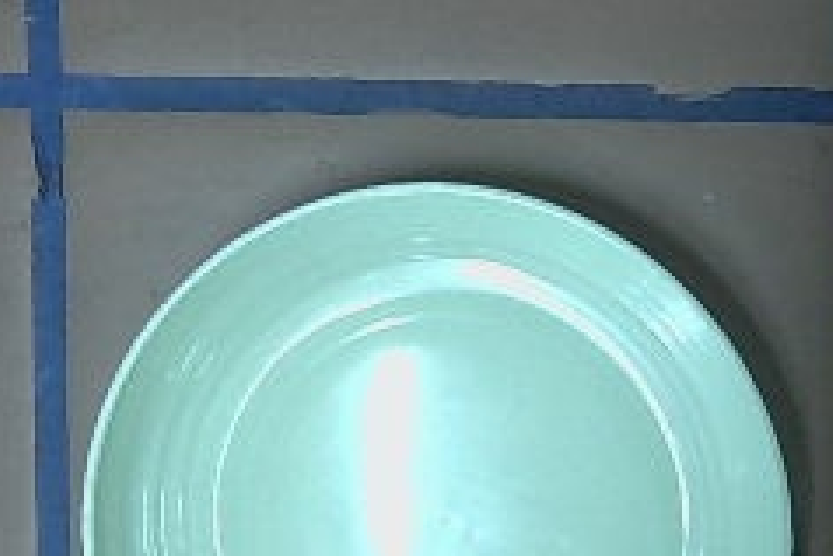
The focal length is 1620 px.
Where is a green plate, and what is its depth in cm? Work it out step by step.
Pixel: (439, 529)
Endpoints: (82, 531), (792, 531)
Size in the image = 792 - 82 = 710 px
Actual size ≈ 20.3 cm
Distance = focal length × actual size / size in the image = 1620 × 20.3 / 710 = 46.3 cm
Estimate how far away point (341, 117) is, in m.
0.47
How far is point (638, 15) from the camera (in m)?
0.46
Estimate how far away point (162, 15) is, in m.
0.47
